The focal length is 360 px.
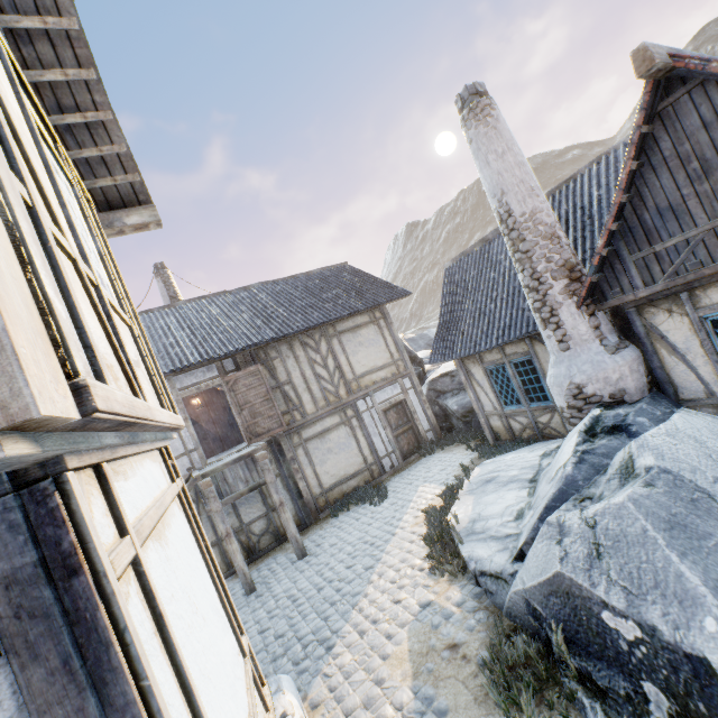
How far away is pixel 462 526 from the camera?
6816 millimetres

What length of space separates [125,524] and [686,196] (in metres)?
7.43

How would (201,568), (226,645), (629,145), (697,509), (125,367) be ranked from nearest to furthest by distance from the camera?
(125,367) → (226,645) → (201,568) → (697,509) → (629,145)

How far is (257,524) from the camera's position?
10539 mm

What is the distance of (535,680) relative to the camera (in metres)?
3.85

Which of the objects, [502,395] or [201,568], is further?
[502,395]

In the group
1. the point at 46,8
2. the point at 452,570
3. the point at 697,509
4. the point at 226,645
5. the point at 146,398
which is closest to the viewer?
the point at 146,398

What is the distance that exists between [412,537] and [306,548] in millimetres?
3362

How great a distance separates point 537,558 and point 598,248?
494 centimetres

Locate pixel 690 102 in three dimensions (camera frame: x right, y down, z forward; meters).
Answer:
(4.44, -3.43, 4.80)

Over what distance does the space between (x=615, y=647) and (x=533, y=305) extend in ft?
18.1

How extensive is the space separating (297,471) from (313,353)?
3.93 meters

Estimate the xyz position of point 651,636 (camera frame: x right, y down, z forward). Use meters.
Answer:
(2.36, 2.24, 2.89)

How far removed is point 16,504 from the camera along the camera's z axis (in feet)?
3.98

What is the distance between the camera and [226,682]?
2455 mm

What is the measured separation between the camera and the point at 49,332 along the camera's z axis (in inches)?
46.9

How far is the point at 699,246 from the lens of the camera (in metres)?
5.21

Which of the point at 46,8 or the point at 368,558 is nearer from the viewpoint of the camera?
the point at 46,8

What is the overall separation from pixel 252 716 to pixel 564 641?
10.5 feet

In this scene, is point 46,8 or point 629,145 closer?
point 46,8

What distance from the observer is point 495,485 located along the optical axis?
7723mm

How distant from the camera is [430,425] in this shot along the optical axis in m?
13.9

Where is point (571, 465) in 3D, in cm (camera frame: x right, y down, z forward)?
(288, 144, 487)
